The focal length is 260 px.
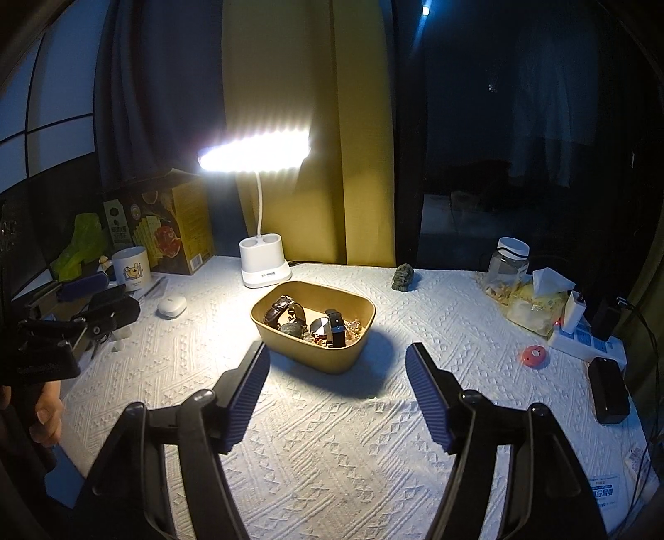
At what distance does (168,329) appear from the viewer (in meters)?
0.38

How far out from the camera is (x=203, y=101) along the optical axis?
0.43 meters

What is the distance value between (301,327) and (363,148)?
322mm

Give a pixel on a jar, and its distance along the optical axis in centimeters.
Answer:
(508, 266), 38.8 centimeters

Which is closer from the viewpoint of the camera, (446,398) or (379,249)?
(446,398)

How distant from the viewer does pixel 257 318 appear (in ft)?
1.16

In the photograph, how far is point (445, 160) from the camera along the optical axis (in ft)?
1.62

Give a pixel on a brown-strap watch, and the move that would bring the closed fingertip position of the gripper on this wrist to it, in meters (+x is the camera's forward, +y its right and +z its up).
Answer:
(279, 310), offset (0.198, -0.076, -0.006)

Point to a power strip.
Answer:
[589,340]

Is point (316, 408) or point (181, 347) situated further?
point (181, 347)

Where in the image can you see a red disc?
(531,356)

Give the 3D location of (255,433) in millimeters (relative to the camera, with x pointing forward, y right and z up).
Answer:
(237, -91, -174)

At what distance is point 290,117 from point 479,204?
0.48 meters

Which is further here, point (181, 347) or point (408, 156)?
point (408, 156)

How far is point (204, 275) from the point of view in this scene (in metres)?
0.54

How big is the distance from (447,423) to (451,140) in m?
0.58

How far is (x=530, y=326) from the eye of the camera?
13.12 inches

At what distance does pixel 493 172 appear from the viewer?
501 mm

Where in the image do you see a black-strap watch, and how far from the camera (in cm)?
(336,327), 29.1 cm

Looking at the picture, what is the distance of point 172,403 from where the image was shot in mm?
254

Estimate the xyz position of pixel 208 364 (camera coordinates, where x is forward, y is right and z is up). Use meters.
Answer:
(0.320, -0.184, -0.125)

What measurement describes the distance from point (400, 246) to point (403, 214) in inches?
2.83
